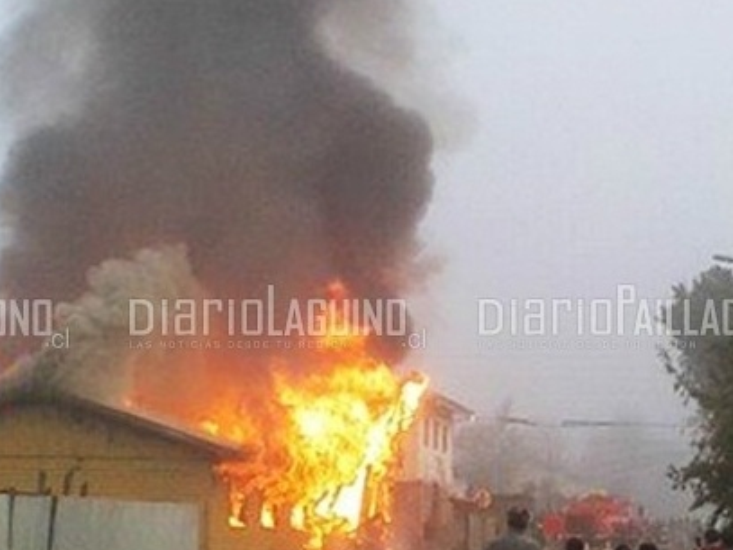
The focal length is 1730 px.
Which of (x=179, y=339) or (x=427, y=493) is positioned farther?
(x=427, y=493)

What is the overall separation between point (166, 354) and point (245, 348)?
1905 mm

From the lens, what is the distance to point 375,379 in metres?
37.8

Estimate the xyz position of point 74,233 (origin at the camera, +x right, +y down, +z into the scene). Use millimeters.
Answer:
(-6655, -947, 39340)

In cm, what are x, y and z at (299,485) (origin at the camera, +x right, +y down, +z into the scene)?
(-142, 450, 3688)

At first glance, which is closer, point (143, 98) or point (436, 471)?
point (143, 98)

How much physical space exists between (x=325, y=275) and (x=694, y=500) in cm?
1312

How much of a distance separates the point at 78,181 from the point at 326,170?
5.63m

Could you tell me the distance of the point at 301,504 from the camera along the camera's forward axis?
122ft

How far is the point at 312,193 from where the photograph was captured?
39.6 meters

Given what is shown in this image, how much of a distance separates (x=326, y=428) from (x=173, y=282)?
15.6ft

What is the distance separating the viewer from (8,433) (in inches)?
1406

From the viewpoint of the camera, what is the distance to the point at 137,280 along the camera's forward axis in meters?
37.1

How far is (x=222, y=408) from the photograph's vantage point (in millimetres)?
38672

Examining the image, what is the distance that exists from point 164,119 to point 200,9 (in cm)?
272

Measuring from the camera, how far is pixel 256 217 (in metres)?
39.4

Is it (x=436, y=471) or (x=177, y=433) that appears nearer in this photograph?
(x=177, y=433)

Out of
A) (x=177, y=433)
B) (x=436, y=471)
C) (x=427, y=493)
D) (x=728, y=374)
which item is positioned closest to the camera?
(x=728, y=374)

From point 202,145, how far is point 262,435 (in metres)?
6.97

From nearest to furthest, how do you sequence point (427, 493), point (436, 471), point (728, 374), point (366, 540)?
1. point (728, 374)
2. point (366, 540)
3. point (427, 493)
4. point (436, 471)

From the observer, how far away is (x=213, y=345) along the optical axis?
38698mm

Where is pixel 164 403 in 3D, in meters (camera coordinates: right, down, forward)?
(-4.59, 2.91, 39.26)

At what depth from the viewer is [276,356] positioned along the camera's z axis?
37926 millimetres
